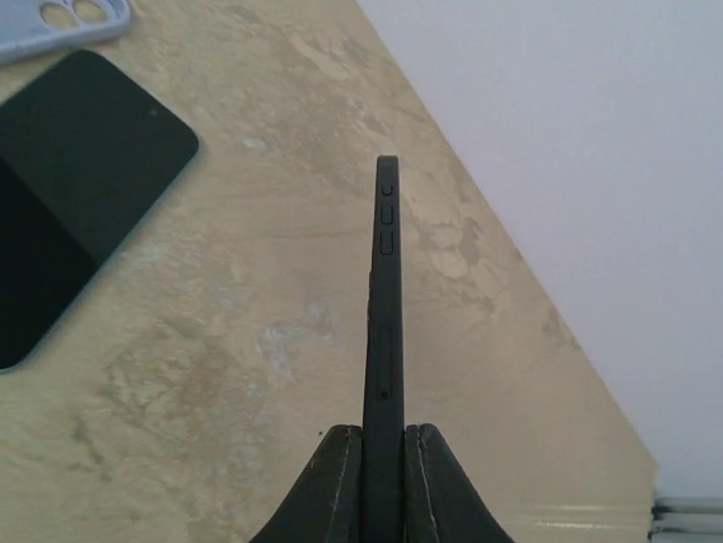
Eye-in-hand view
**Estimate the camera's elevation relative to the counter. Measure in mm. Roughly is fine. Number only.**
232

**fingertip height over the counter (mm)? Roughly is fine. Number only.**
156

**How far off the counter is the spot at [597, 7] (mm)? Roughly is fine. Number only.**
150

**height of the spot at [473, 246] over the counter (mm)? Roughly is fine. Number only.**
0

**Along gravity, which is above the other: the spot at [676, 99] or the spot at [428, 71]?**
spot at [676, 99]

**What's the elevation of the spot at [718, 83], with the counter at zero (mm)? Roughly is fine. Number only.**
190

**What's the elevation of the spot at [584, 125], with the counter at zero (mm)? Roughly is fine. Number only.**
104

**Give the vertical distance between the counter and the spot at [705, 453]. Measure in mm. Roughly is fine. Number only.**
51

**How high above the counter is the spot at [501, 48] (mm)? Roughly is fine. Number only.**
81

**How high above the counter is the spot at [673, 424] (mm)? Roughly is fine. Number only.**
38

